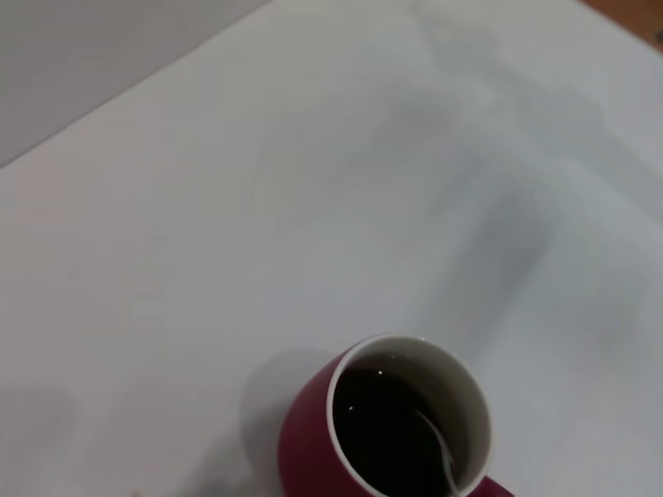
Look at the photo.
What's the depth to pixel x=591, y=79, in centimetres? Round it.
About 61 cm.
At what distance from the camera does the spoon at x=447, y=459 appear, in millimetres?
315 mm.
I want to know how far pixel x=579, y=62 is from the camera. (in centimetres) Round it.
About 62 cm from the camera.
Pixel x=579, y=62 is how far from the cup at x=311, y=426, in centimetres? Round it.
My estimate is 50 cm.
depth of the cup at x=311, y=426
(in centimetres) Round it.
The camera is 28 cm from the cup at x=311, y=426.
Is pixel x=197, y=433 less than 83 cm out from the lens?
Yes.
